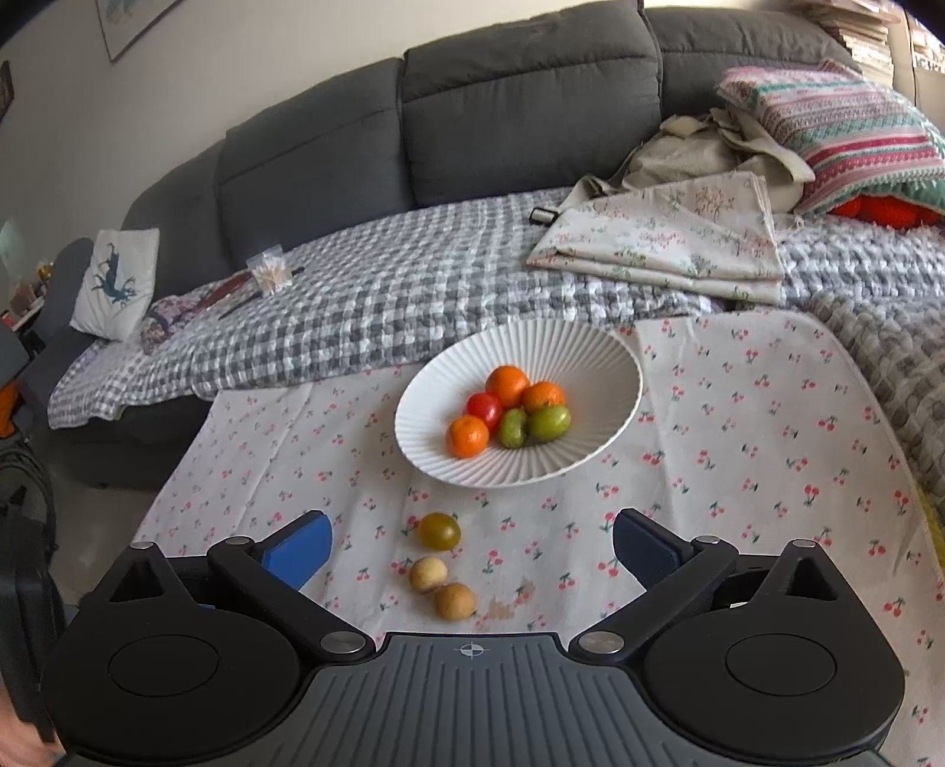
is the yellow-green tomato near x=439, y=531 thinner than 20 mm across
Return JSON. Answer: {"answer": false}
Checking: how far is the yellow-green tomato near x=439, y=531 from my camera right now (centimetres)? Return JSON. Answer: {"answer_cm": 31.3}
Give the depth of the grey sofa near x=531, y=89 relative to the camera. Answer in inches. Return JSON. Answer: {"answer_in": 28.9}
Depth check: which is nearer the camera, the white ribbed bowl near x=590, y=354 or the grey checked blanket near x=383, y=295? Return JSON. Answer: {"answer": "white ribbed bowl"}
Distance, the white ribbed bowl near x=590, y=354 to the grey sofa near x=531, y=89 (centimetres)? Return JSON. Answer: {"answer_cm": 70.0}
